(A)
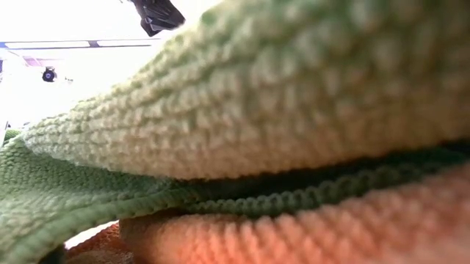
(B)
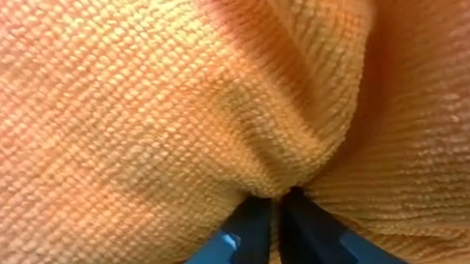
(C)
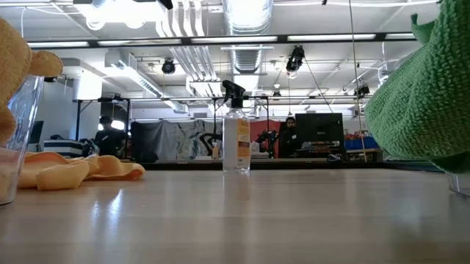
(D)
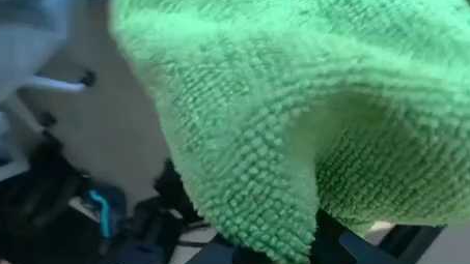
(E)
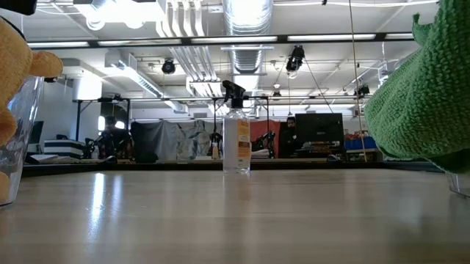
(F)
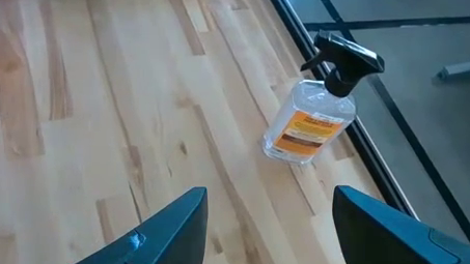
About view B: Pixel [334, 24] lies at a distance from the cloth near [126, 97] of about 0.051m.
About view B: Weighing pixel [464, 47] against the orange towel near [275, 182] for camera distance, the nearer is pixel [464, 47].
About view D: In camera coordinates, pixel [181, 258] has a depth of 0.527m.
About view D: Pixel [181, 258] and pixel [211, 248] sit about 0.501m from each other.
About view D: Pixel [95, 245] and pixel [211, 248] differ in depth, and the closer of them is pixel [211, 248].
